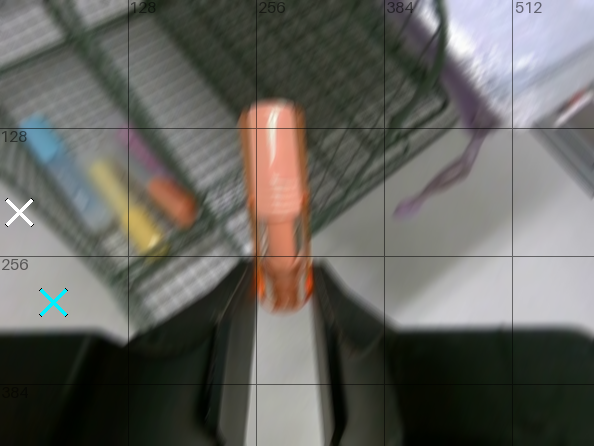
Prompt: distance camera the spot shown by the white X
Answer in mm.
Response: 315

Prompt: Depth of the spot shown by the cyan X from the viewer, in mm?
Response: 300

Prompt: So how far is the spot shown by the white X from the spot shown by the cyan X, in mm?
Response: 87

